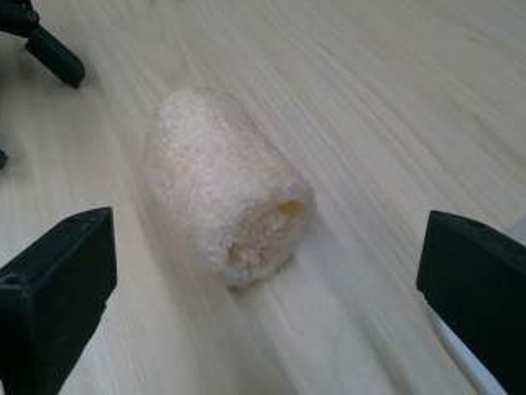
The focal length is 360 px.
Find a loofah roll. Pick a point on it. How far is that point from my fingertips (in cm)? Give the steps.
Where the fingertips would meet: pixel (259, 218), depth ≈ 11.2 cm
Loofah roll: pixel (235, 195), depth ≈ 14.3 cm
Forward = object depth - fingertip depth = 14.3 - 11.2 = 3.1 cm
Right of the fingertips ≈ -0.7 cm
Down from the fingertips ≈ -0.7 cm
Straight-line distance = sqrt(forward^2 + right^2 + down^2) = sqrt(3.1^2 + (-0.7)^2 + (-0.7)^2) = 3.3 cm
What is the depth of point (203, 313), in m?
0.177
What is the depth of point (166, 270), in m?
0.189
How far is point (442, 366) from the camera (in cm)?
16.3
